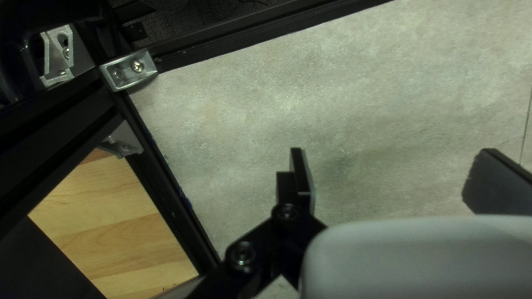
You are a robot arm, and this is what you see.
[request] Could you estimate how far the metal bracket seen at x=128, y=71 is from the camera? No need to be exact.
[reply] approx. 21 centimetres
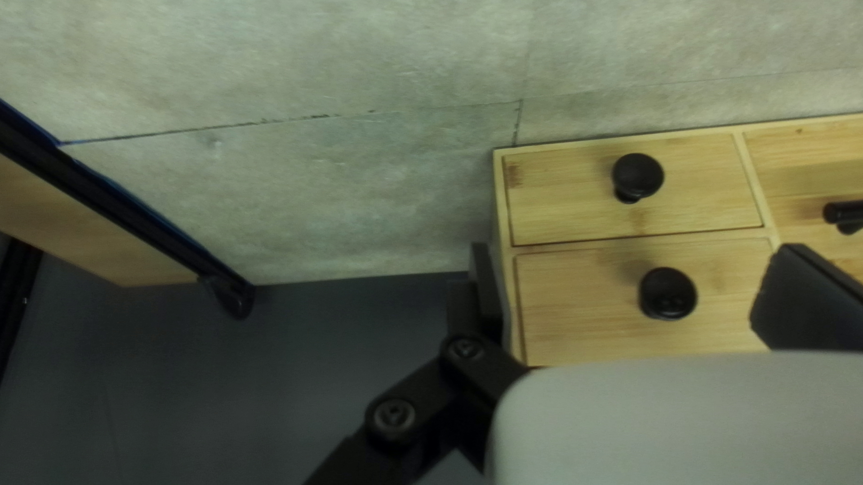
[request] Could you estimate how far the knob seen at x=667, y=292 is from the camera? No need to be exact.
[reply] approx. 26 centimetres
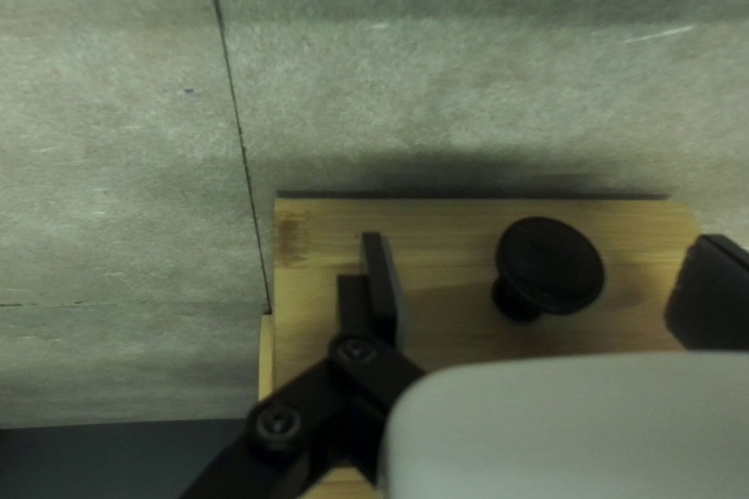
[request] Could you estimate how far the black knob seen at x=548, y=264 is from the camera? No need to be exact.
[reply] approx. 15 centimetres
